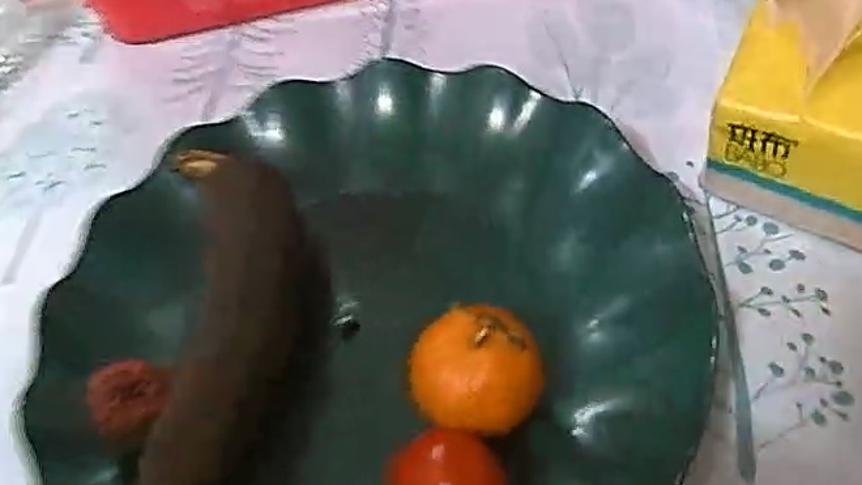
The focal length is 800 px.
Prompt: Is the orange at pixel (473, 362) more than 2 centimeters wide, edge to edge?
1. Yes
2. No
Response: 1

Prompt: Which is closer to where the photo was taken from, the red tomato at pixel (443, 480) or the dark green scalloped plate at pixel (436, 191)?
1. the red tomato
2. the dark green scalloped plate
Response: 1

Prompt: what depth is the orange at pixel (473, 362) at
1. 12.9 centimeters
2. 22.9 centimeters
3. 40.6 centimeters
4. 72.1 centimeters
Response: 2

